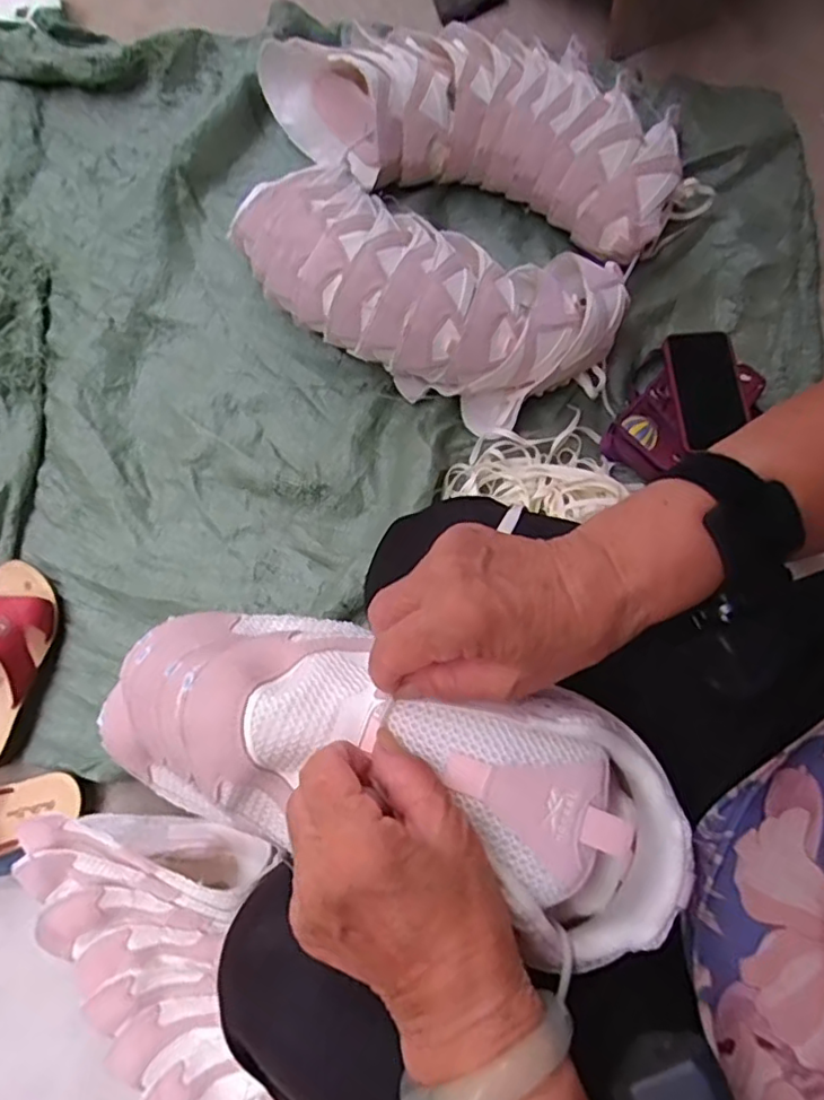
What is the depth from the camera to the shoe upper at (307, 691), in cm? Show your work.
Opposite edges: (133, 645), (689, 893)
Actual size parallel to the image plane ≈ 29.9 cm
Size in the image = sqrt((689 - 133)^2 + (893 - 645)^2) = 609 px
Focal length ≈ 660 px
Depth = focal length * actual size / size in the image = 660 * 29.9 / 609 = 32.4 cm
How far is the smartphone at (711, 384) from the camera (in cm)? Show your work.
Opposite edges: (683, 334), (708, 448)
Actual size parallel to the image plane ≈ 14.3 cm
Size in the image = sqrt((708 - 683)^2 + (448 - 334)^2) = 117 px
Depth = focal length * actual size / size in the image = 660 * 14.3 / 117 = 80.7 cm
